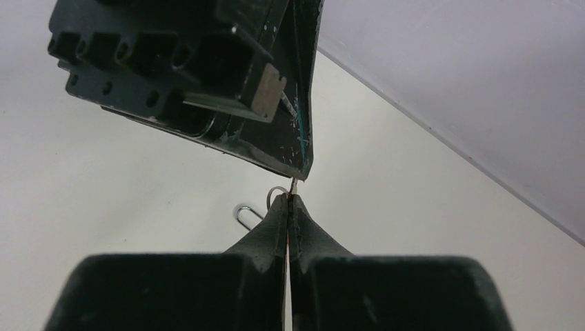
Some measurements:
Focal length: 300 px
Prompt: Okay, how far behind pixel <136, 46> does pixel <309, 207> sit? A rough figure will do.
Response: about 33 cm

